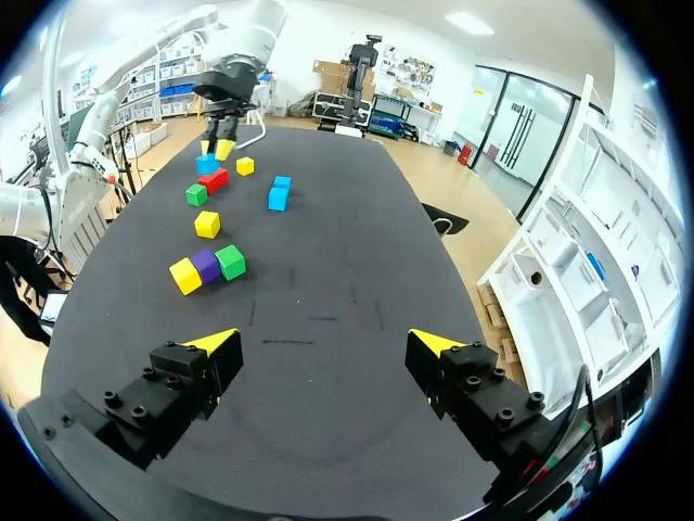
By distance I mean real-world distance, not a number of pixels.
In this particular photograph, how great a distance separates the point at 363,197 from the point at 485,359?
46.0cm

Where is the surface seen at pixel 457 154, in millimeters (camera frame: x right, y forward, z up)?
(2683, 4058, 2088)

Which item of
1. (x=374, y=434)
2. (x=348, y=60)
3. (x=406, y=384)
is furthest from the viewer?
(x=348, y=60)

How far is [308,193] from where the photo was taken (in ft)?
1.520

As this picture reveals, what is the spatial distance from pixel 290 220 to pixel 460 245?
6.171 ft

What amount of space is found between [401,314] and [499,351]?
4.468 ft

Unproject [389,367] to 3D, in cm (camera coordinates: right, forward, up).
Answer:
(6.9, 24.1, -13.6)

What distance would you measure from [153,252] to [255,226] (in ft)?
0.594

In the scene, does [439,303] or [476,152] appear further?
[476,152]

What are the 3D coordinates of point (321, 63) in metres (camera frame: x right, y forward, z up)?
(-0.174, 2.946, 3.242)

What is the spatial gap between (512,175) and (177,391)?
446.2cm

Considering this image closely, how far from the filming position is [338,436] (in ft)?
0.573

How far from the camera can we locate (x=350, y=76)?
80.70 inches

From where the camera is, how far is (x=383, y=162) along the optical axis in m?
0.679

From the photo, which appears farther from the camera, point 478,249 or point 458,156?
point 458,156

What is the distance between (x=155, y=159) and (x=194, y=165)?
247.9 cm

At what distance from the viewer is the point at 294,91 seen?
3.419 metres

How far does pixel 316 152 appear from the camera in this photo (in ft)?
2.071

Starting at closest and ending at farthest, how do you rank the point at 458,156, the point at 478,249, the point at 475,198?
1. the point at 478,249
2. the point at 475,198
3. the point at 458,156

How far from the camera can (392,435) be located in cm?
18.0

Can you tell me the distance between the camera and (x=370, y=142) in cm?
81.0

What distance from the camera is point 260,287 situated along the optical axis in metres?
0.287

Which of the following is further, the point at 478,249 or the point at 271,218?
the point at 478,249
